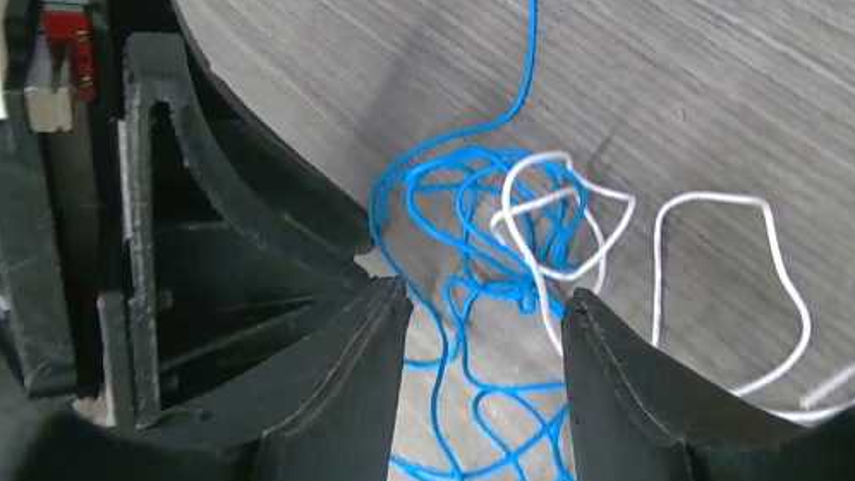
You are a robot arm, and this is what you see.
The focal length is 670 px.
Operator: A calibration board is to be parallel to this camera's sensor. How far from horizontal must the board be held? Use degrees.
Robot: 35
